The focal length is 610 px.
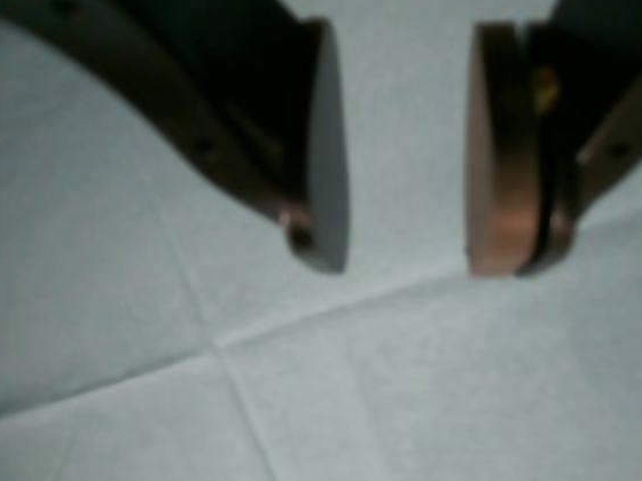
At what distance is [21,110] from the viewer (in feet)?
1.051

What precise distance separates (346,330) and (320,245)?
0.191 meters

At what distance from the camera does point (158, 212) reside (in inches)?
12.01

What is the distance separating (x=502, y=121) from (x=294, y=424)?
0.256m

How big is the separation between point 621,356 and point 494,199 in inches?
7.06

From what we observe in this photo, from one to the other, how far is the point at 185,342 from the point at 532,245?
0.866 feet

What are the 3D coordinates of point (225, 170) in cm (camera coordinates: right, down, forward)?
(-1.3, -1.0, 8.5)

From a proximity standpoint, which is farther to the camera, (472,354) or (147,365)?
(147,365)

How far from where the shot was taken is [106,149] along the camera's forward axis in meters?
0.306

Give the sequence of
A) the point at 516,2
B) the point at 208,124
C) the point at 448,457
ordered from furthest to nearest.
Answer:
the point at 448,457 > the point at 516,2 > the point at 208,124

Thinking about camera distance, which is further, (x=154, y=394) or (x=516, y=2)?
(x=154, y=394)

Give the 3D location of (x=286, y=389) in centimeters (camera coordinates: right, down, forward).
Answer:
(-1.6, 7.1, 30.6)

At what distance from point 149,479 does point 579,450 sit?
23.3 cm

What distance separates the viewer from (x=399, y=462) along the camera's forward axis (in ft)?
0.952

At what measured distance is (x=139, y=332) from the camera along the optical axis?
0.336 m

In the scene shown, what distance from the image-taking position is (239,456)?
0.333 metres

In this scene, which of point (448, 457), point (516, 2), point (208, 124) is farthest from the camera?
point (448, 457)

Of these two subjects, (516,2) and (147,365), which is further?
(147,365)

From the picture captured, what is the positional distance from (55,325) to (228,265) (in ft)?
0.392

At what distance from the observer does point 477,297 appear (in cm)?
24.6

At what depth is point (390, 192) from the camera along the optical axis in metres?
0.249

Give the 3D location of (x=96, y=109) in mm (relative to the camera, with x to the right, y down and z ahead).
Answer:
(-104, -62, 300)

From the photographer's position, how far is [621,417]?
235 mm
